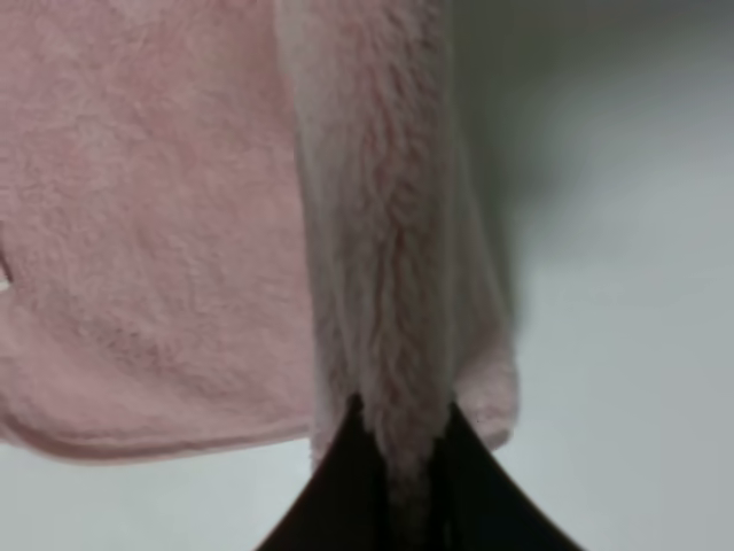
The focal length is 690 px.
Checking the surface at (218, 247) against the surface at (459, 511), the farther from the camera turns out to be the surface at (218, 247).
In the real scene, the surface at (627, 441) and the surface at (218, 247) are separated by 6.0 inches, point to point.
In camera coordinates, the surface at (627, 441) has a depth of 9.4 inches.
The z-distance from the camera to the surface at (274, 348) is 8.8 inches.
In camera coordinates, the surface at (536, 295) has a depth of 9.0 inches.
Looking through the camera, the surface at (147, 103) is about 8.4 inches away.
The actual distance between the surface at (536, 295) and the surface at (147, 103) is close to 5.4 inches.
